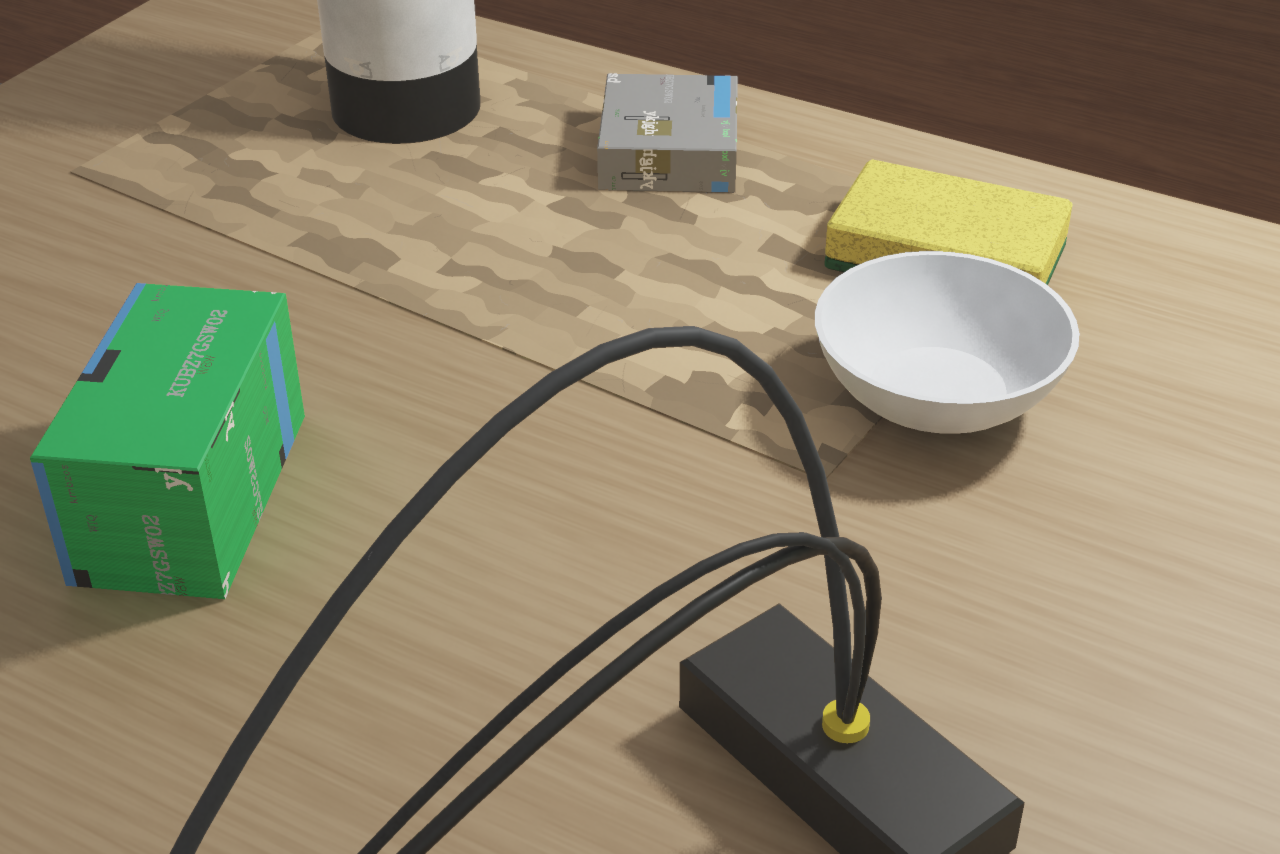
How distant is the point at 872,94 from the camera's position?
8.935 ft

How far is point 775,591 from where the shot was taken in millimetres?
743

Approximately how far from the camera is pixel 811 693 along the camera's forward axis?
2.164 feet

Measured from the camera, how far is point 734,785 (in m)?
0.66

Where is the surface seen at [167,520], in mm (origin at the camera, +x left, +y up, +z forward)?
(188, -37, 716)

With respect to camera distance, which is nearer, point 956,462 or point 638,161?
point 956,462

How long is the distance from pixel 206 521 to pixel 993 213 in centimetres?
43.2

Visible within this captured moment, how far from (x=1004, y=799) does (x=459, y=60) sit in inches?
22.37

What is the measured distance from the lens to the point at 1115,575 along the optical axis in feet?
2.46

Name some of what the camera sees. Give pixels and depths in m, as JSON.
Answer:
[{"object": "box", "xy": [668, 133], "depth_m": 0.983}, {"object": "sponge", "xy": [945, 220], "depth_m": 0.912}]

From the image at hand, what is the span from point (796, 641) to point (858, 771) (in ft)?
0.22

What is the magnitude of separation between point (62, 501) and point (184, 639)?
0.07m

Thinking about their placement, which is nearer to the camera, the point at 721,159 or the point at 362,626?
the point at 362,626

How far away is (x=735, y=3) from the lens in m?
2.97

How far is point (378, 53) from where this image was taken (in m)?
0.99

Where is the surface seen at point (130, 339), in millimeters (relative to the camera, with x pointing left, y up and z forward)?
(216, 37, 764)

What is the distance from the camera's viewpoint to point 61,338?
88.5 cm
